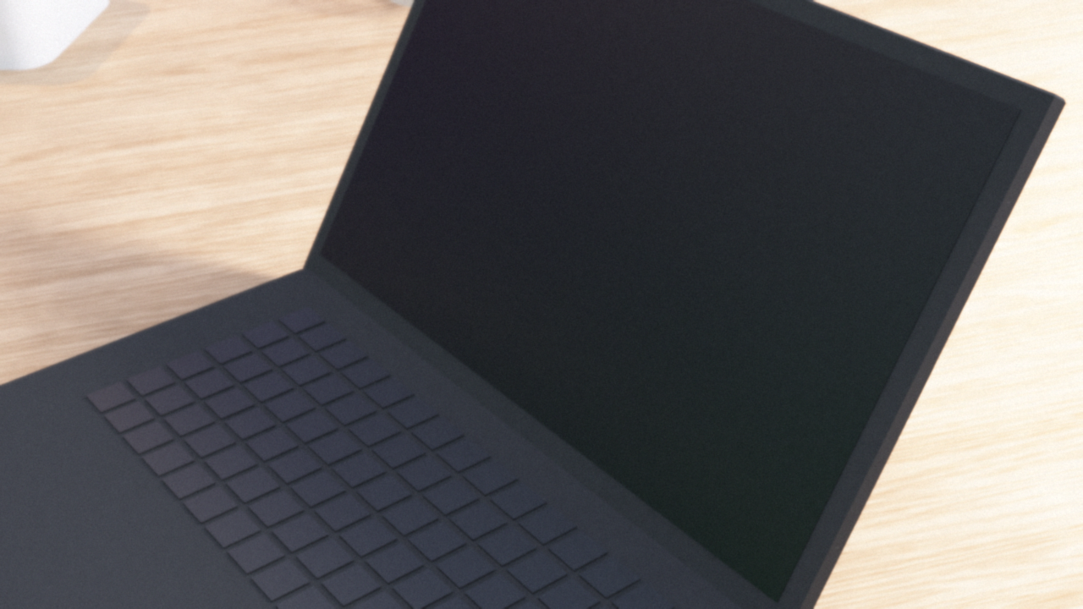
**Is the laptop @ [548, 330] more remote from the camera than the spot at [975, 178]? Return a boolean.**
true

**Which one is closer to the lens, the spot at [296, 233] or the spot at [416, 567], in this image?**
spot at [416, 567]

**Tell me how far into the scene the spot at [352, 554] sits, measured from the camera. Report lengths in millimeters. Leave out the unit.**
608

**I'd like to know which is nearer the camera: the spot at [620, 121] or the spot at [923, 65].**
spot at [923, 65]

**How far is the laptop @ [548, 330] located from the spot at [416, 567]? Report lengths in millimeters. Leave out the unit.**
120

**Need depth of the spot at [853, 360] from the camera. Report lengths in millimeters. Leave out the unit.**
559

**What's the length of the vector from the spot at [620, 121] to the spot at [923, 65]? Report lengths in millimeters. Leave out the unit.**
140

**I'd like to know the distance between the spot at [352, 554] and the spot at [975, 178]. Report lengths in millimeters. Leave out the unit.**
265

